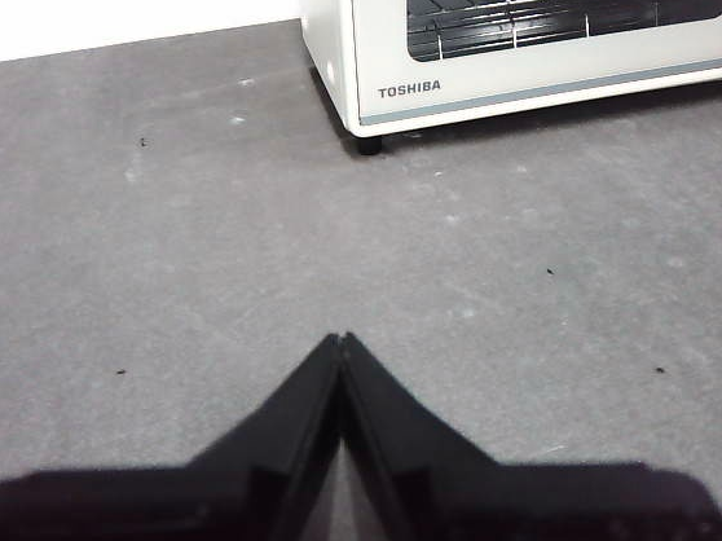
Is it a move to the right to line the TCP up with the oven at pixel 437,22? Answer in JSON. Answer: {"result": true}
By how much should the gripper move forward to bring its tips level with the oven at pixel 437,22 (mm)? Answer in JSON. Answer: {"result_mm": 276}
